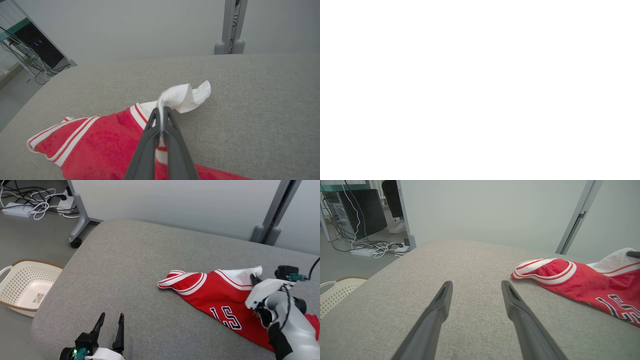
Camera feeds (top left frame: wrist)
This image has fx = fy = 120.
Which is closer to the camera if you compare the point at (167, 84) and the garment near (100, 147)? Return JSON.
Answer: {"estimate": "garment near (100, 147)"}
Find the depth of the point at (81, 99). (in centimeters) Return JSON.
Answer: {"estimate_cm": 28.8}
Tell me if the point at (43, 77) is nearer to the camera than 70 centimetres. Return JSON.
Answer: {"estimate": false}
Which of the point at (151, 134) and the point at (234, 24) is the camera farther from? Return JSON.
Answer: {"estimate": "point at (234, 24)"}
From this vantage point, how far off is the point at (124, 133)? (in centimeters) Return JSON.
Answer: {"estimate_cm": 15.3}
